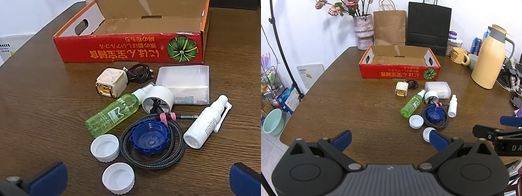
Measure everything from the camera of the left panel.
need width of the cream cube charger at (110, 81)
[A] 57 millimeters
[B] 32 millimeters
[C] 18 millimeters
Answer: A
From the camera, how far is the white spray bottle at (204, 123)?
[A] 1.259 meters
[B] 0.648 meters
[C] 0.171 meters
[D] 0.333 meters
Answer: D
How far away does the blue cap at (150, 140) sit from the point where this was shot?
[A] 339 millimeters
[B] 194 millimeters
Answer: A
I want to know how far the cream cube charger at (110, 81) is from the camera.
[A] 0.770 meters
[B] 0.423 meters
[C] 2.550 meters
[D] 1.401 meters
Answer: B
